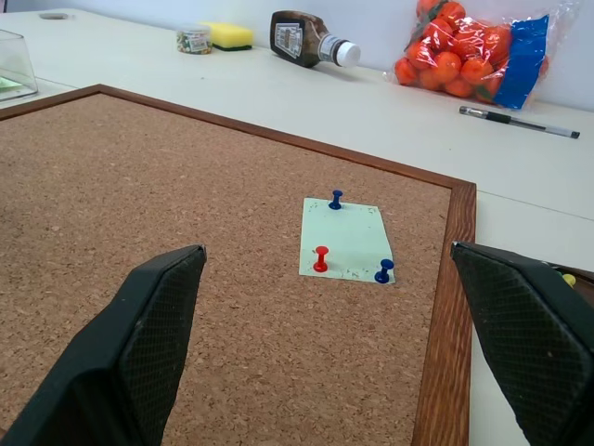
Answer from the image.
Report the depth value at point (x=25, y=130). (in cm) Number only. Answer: 28.7
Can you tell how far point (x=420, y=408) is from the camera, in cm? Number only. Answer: 13.2
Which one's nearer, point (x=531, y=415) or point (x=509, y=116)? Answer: point (x=531, y=415)
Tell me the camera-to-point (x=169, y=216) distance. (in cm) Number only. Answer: 21.4
